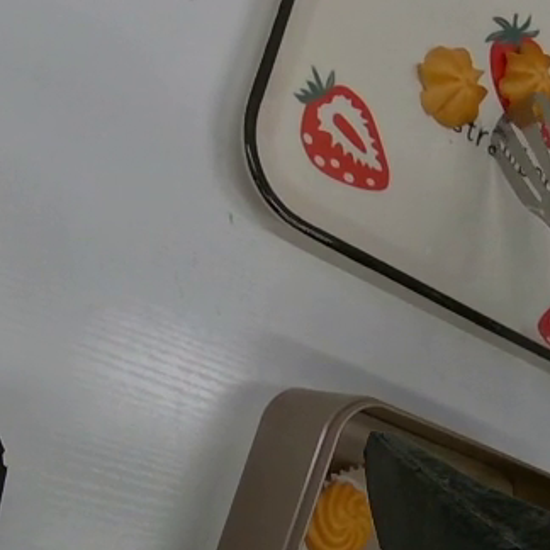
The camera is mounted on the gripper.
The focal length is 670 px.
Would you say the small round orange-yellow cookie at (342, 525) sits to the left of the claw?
no
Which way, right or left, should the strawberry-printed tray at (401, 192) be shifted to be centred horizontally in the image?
left
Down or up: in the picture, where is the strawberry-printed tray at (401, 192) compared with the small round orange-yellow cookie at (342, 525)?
up
